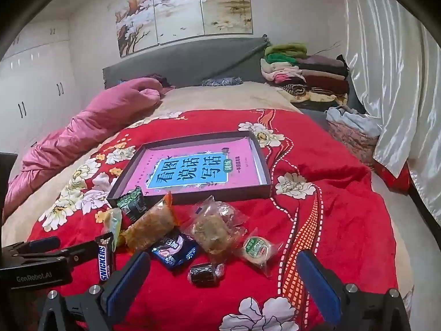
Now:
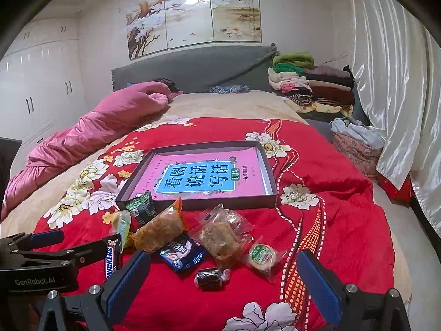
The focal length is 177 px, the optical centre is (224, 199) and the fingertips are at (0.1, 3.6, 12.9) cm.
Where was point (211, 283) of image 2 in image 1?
[205, 279]
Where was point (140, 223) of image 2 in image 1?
[131, 220]
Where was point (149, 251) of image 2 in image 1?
[142, 248]
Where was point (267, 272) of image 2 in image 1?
[263, 266]
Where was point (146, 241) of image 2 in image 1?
[137, 239]
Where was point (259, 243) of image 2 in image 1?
[253, 235]
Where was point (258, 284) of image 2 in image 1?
[253, 278]
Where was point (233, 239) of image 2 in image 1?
[225, 232]
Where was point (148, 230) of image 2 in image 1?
[138, 226]
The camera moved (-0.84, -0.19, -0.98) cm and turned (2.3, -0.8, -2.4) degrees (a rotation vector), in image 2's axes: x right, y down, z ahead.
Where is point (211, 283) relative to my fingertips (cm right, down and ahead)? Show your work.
Same point in image 1: (205, 279)
Lens distortion: small
Without the rotation = (205, 279) rotated by (-2.3, 0.8, 2.4) degrees = (204, 287)
Shift in x = 204 - 211 = -7 px, too small to triangulate
Estimated depth ≈ 19.9 cm
Right of the camera ≈ -1.5 cm
Down from the camera ≈ 10.2 cm
Offset = (right, down, depth) - fingertips = (-1.5, 10.2, 19.9) - (0.1, 3.6, 12.9) = (-1.6, 6.6, 7.0) cm
Between the fingers? no
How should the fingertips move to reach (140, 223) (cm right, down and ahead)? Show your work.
Same point in image 1: (131, 220)
Lens distortion: too large to triangulate
Estimated depth ≈ 26.1 cm
Right of the camera ≈ -13.6 cm
Down from the camera ≈ 3.8 cm
Offset = (right, down, depth) - fingertips = (-13.6, 3.8, 26.1) - (0.1, 3.6, 12.9) = (-13.7, 0.2, 13.2) cm
Between the fingers? no
